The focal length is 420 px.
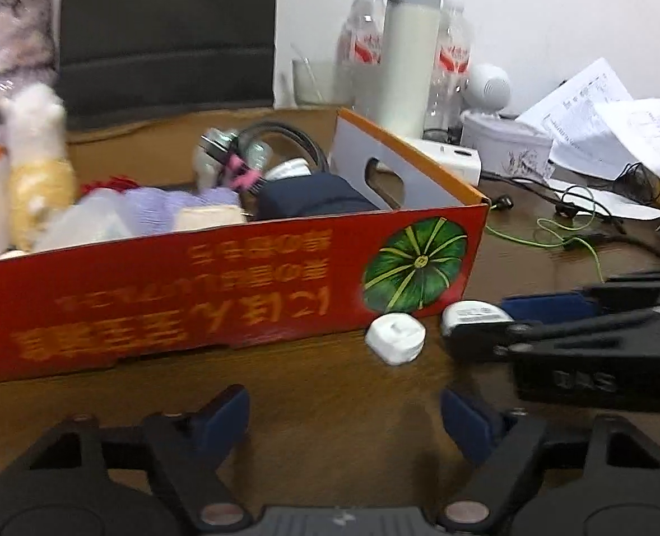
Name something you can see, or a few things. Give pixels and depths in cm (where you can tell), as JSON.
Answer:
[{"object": "small white case", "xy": [396, 338], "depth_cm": 20.2}, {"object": "box", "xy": [126, 306], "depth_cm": 16.2}, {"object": "disc", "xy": [473, 315]}]

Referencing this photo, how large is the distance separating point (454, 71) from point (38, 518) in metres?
0.639

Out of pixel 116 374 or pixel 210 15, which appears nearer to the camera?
pixel 116 374

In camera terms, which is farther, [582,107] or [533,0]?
[582,107]

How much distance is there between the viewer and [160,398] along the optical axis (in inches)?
6.68

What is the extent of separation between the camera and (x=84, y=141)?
30.9 cm

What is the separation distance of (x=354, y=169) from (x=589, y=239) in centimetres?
22.4

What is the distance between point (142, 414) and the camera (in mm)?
161

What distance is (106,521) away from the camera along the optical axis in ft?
0.165

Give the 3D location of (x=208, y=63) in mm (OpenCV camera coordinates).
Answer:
(-135, -226, 410)

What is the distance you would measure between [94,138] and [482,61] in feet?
1.874

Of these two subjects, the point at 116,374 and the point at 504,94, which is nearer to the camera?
the point at 116,374

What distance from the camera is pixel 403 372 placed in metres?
0.196

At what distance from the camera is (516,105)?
0.640 m

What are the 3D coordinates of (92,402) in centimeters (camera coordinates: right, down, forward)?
(-10.9, 6.0, 16.2)

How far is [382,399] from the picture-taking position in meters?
0.181

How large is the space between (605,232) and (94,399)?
0.440 m

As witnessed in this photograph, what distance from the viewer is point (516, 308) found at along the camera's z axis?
210 millimetres
